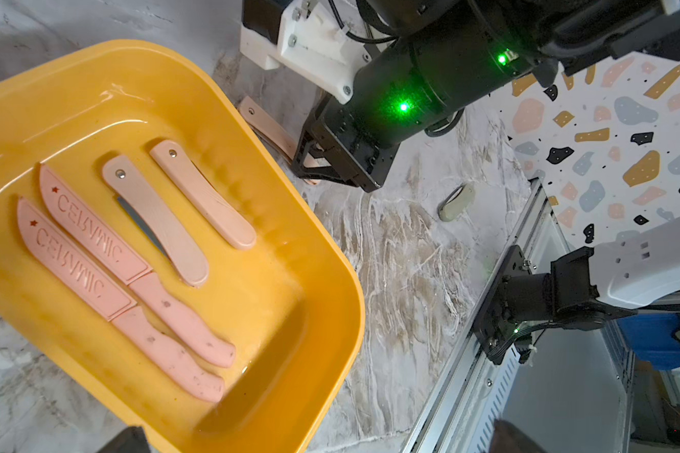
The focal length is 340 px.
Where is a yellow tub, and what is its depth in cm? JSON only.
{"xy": [121, 96], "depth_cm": 22.5}
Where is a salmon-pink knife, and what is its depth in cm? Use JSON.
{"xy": [70, 211], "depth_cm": 21.3}
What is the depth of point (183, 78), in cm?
22.0
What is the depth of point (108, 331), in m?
0.219
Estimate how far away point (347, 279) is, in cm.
27.0
